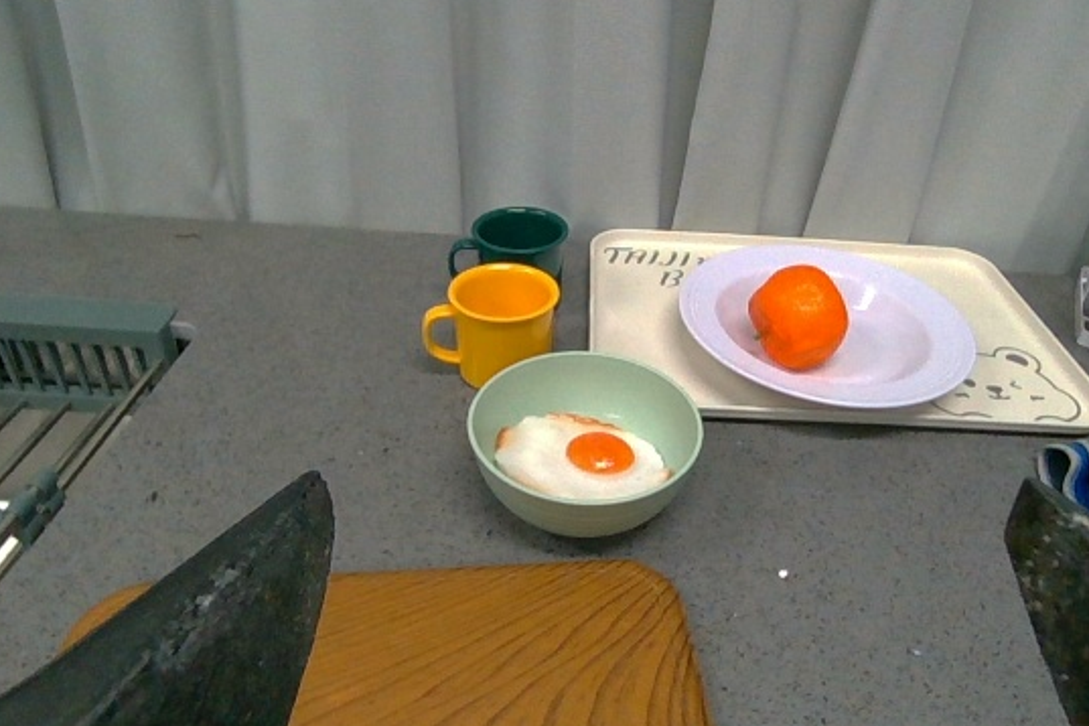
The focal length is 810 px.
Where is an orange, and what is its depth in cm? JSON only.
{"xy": [800, 313], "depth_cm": 57.2}
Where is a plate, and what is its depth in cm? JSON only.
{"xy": [913, 353], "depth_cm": 62.9}
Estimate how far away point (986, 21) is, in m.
0.65
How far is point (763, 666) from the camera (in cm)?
39.4
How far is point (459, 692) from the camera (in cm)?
36.2
